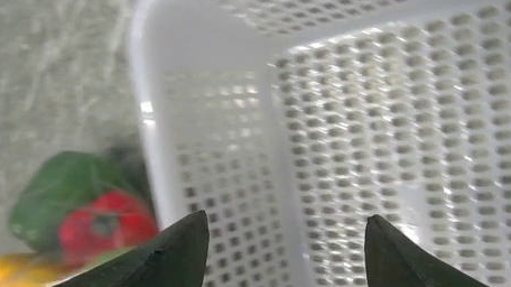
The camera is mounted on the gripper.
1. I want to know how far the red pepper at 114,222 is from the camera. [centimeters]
36.7 cm or so.
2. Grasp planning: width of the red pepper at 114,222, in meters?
Around 0.046 m across.
